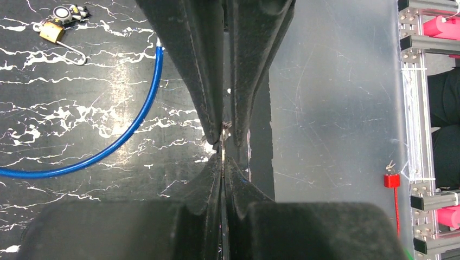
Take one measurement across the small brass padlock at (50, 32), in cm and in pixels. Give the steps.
True span ≈ 3.1 cm
Opposite edges: (47, 40), (54, 23)
Span in the image = sqrt((54 - 47)^2 + (40 - 23)^2) = 18 px
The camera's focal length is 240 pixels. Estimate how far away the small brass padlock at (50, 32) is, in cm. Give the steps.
Distance = focal length * true span / span in the image = 240 * 3.1 / 18 = 41.3 cm
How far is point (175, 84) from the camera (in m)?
0.46
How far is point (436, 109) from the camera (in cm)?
79.6
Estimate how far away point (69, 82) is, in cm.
41.2
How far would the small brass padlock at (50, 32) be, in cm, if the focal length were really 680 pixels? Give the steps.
Distance = focal length * true span / span in the image = 680 * 3.1 / 18 = 117.1 cm
